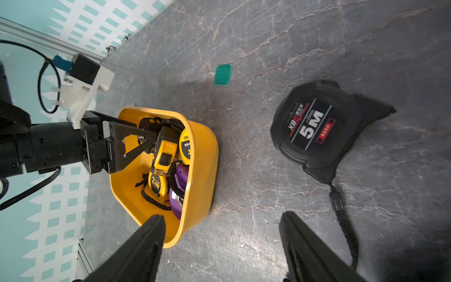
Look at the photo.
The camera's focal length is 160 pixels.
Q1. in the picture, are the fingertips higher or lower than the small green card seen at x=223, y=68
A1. lower

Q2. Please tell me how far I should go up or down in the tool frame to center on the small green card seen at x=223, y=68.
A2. up 2.6 in

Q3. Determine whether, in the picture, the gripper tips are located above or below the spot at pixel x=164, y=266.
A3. above

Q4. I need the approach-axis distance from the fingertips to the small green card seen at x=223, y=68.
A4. 7.8 in

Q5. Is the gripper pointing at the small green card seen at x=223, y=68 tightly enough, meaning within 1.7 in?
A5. no

